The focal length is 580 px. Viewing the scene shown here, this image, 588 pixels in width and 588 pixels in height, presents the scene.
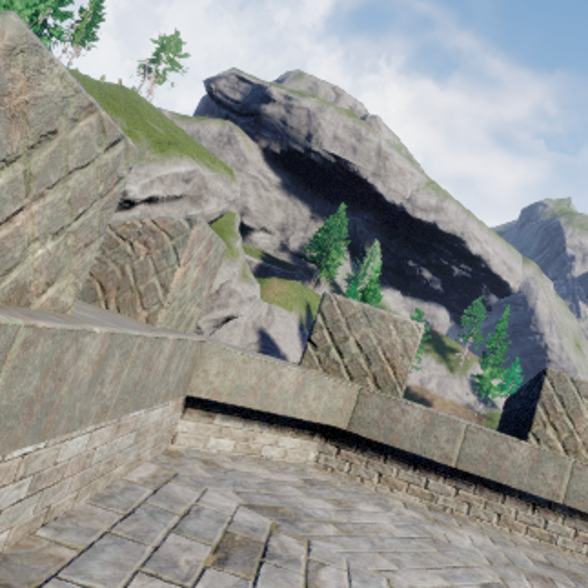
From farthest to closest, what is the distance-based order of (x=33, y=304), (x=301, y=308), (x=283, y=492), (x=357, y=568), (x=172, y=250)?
(x=301, y=308)
(x=283, y=492)
(x=172, y=250)
(x=357, y=568)
(x=33, y=304)

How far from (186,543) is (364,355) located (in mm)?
4117

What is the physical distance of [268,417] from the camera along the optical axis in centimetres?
646

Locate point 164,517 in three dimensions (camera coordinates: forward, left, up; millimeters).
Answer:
(3845, 780, -1388)

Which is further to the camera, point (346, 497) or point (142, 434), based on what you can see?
point (346, 497)

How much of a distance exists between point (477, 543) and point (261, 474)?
228 centimetres

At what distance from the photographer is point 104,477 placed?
13.1 ft

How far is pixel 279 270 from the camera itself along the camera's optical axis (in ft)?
264

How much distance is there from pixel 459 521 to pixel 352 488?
1.31 metres

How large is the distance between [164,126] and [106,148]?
163 feet

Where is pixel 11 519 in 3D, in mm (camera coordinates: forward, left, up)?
(2816, 1233, -994)

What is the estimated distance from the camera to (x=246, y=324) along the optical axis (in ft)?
210

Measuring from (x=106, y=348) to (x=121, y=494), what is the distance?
54.2 inches

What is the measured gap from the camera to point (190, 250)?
5.01 meters

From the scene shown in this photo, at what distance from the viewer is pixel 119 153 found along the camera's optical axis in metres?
3.10

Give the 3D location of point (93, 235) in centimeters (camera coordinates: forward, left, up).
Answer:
(317, 102, 32)

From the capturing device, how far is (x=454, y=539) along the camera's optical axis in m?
5.60

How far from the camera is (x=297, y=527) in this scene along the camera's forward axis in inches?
177

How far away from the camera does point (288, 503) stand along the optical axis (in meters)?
5.08

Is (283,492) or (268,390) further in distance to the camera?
(268,390)

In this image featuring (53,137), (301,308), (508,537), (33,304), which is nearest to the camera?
(53,137)

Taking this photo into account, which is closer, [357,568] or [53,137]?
[53,137]

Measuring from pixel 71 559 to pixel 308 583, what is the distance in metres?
1.37
